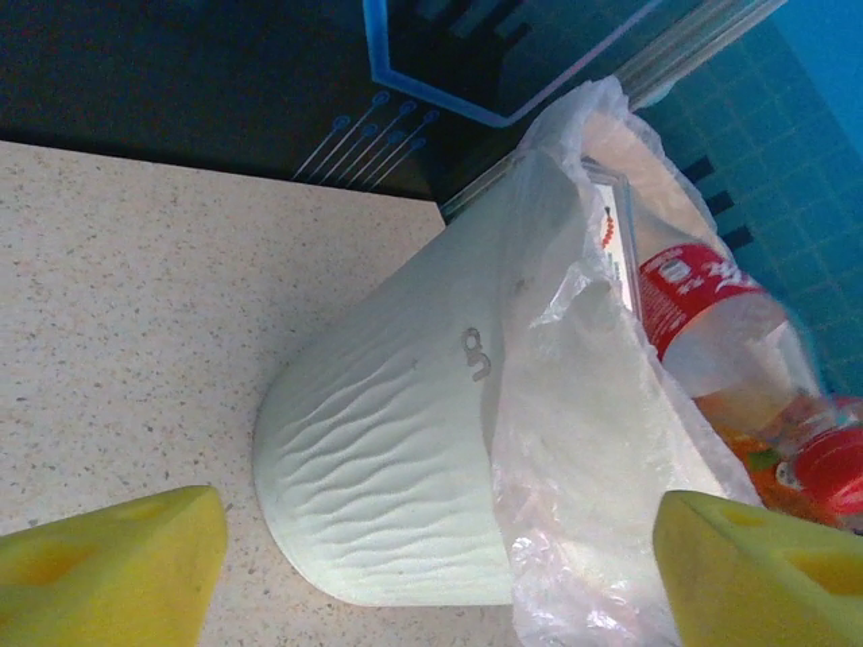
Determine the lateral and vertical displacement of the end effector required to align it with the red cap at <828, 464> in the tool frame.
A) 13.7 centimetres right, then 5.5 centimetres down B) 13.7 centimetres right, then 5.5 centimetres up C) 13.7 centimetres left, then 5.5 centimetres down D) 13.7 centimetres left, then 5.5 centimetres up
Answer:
A
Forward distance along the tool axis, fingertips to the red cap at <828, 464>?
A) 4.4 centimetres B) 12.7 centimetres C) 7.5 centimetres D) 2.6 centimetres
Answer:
C
